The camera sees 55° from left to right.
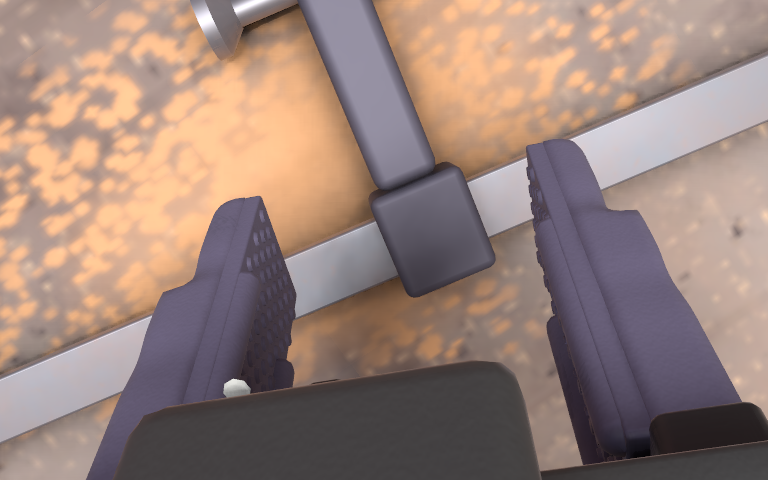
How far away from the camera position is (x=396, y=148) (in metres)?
0.217

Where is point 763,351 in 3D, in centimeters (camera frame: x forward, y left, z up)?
(26.0, -13.5, -4.0)

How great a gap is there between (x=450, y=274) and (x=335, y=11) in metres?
0.085

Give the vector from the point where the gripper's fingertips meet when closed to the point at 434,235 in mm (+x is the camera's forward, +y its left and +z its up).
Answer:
(63, -11, -2)

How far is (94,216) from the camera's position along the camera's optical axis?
0.236 meters

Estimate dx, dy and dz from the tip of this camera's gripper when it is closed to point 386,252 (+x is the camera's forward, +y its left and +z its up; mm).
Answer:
(71, 3, -7)

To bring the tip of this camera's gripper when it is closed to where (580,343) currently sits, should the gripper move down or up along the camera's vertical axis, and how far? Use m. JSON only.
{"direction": "down", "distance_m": 0.017}

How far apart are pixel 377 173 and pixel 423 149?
1.5cm

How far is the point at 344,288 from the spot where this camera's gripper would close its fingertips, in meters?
0.077

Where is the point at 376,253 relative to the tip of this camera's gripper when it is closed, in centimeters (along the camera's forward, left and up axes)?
(7.1, 0.7, -0.8)

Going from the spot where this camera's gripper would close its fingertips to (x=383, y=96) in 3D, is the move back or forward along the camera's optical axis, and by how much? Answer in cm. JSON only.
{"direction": "forward", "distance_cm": 5.6}

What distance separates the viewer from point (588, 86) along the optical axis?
0.238 m

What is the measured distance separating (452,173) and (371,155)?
25 mm

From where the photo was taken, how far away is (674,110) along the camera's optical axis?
0.745 feet

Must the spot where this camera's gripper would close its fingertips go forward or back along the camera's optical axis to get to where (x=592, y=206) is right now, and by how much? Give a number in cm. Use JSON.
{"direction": "back", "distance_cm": 3.4}

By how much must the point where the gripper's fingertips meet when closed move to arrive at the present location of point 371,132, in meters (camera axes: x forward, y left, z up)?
(0.057, 0.008, 0.028)

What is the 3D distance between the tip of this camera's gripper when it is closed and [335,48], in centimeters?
7.6

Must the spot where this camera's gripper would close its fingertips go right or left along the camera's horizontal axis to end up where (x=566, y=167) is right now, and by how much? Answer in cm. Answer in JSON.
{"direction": "right", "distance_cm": 2.9}

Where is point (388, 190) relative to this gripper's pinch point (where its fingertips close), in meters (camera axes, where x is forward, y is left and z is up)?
(0.065, 0.003, 0.012)

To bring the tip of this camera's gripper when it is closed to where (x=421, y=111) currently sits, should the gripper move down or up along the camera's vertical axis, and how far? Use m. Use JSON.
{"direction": "up", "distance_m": 0.038}
